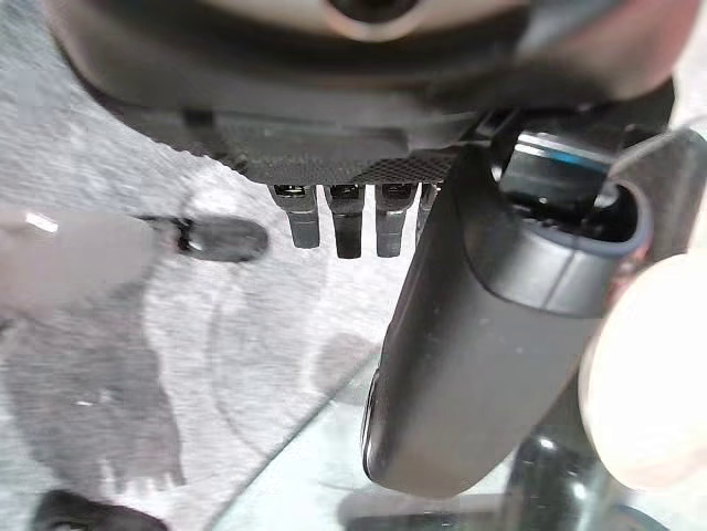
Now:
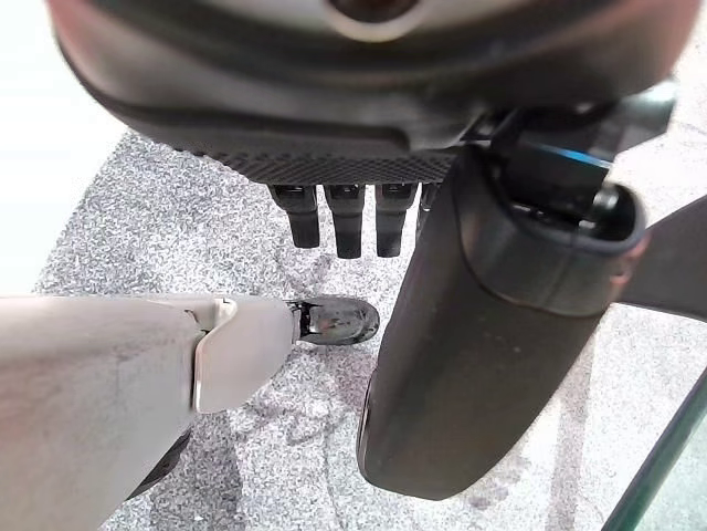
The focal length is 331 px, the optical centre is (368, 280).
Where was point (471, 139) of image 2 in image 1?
on the gripper
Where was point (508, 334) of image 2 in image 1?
on the gripper
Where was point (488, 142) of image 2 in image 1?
on the gripper
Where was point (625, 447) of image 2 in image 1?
hidden
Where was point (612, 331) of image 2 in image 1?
hidden
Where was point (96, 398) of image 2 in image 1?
out of view
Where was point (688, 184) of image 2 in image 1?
hidden
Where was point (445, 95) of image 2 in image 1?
on the gripper
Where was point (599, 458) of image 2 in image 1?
hidden
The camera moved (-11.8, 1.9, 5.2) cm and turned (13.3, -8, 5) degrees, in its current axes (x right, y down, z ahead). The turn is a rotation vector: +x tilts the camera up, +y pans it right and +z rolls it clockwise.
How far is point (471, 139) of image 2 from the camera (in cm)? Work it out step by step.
Match in image 1: it moves with the camera, so can't triangulate
Depth ≈ 6.0 cm
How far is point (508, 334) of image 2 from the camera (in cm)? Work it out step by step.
Match in image 1: it moves with the camera, so can't triangulate
Depth ≈ 5.6 cm
